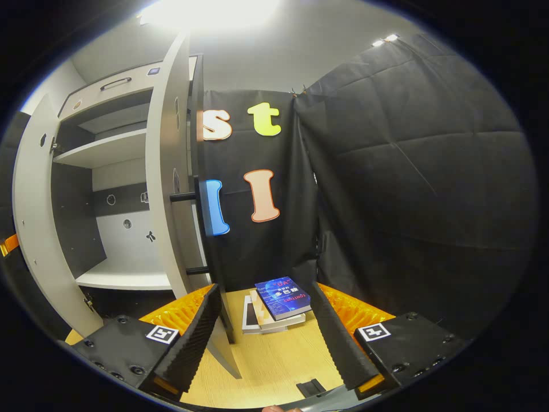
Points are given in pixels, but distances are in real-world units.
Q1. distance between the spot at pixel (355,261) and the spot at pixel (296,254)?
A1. approx 0.350 metres

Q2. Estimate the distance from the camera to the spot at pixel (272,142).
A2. The spot at pixel (272,142) sits about 0.961 metres away.

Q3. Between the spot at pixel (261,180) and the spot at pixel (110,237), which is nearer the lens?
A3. I'd say the spot at pixel (110,237).

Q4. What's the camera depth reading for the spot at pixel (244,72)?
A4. 0.909 metres, roughly.

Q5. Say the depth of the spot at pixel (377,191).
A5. Around 0.625 metres.

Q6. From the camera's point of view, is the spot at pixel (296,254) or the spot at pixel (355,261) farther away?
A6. My answer is the spot at pixel (296,254).

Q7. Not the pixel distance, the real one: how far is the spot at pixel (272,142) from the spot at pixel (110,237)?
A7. About 0.933 metres, straight-line.

